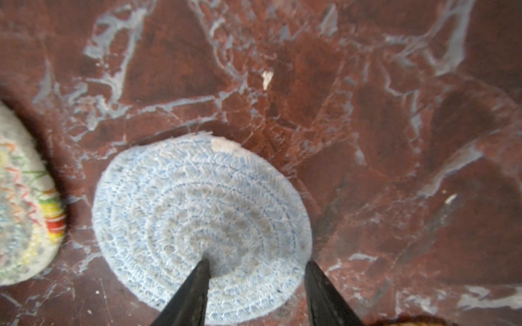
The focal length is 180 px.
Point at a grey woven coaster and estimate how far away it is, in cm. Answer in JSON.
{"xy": [198, 206], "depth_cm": 8.5}
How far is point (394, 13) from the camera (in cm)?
6.7
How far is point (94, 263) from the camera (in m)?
0.105
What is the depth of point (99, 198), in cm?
8.7
